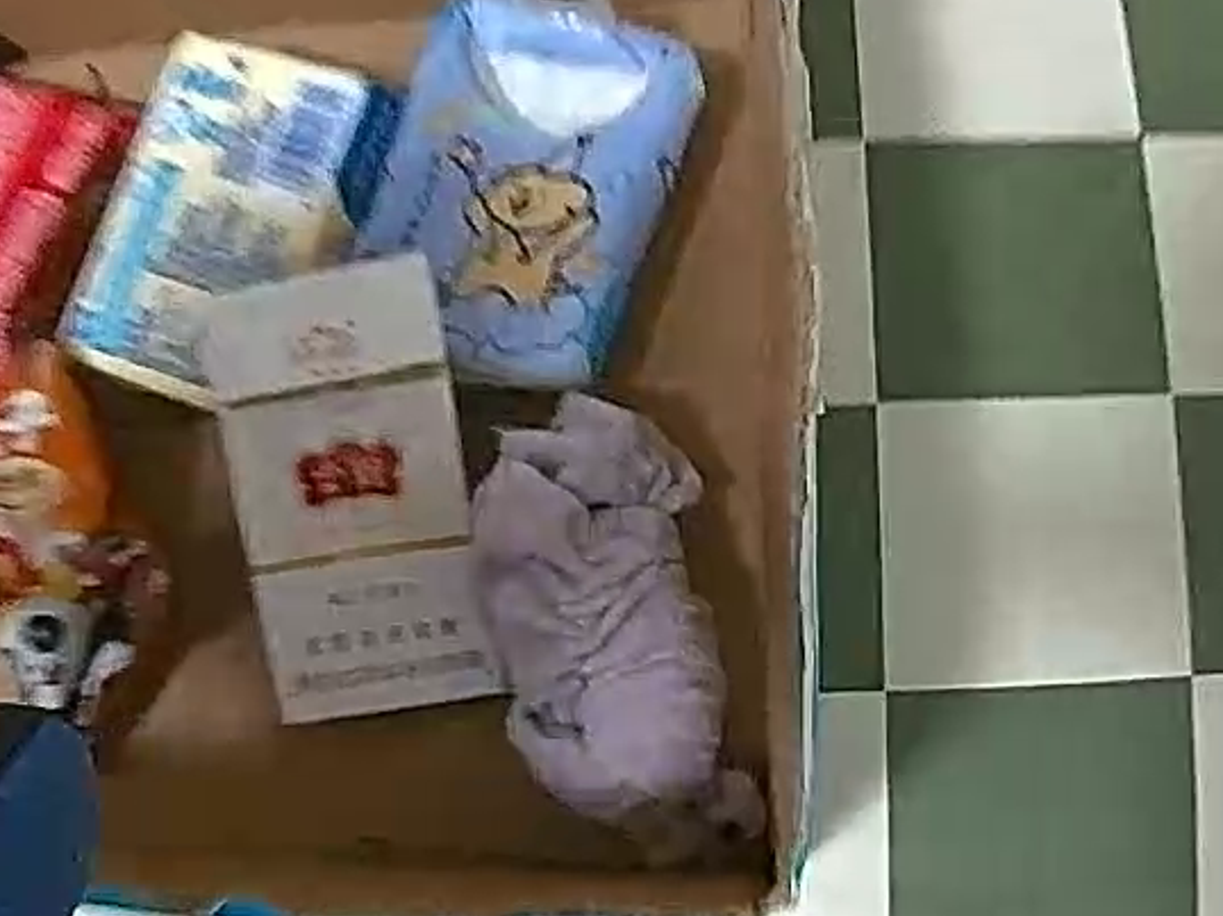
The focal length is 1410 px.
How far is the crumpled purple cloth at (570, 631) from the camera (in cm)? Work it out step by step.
True span ≈ 4.6 cm
Endpoints: (492, 643), (708, 610)
Apparent span = √((708 − 492)² + (643 − 610)²) = 219 px
Depth = focal length × true span / apparent span = 1410 × 4.6 / 219 = 29.6 cm
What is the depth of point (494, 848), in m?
0.316
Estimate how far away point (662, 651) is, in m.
0.291
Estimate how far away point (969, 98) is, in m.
0.378
